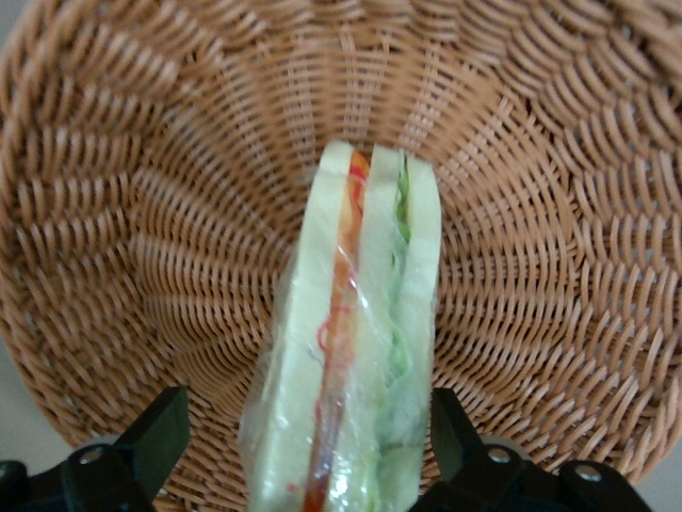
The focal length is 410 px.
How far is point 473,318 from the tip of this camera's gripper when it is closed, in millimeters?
88

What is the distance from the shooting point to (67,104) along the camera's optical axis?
160 mm

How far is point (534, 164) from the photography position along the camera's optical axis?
0.18m

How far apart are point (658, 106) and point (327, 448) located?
15.0cm

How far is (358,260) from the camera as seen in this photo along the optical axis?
13.8cm

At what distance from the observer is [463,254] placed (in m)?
0.19

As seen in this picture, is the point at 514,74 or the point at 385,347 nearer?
the point at 385,347

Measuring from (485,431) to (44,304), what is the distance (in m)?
0.22

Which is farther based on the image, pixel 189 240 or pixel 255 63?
pixel 189 240

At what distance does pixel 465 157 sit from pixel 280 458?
139 mm

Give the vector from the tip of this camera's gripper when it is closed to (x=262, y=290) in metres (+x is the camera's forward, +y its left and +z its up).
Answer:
(0.043, 0.028, 0.038)

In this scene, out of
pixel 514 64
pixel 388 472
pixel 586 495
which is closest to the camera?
pixel 586 495

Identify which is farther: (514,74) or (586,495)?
(514,74)

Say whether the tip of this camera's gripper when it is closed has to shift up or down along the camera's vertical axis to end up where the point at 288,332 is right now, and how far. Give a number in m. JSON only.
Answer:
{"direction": "up", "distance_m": 0.031}

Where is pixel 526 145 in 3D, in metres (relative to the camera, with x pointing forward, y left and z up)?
(0.176, -0.078, 0.050)

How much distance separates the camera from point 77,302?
195 millimetres

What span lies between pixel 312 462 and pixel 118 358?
5.75 inches

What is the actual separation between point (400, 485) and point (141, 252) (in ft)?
0.55

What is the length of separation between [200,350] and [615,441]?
19.7 cm

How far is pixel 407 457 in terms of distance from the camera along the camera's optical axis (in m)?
0.12

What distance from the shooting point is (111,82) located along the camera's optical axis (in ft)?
0.54

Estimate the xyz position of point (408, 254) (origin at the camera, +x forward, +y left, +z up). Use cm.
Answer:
(14.5, -2.3, 0.3)

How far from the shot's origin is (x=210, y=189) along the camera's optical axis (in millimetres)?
194

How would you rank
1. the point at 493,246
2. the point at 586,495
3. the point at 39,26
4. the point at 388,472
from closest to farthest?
the point at 586,495 → the point at 388,472 → the point at 39,26 → the point at 493,246

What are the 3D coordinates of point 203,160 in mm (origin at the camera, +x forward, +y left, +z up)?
(190, 65, 47)

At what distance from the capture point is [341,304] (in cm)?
13.0

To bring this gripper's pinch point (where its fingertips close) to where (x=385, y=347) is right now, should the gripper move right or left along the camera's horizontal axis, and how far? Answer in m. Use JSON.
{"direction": "right", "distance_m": 0.025}
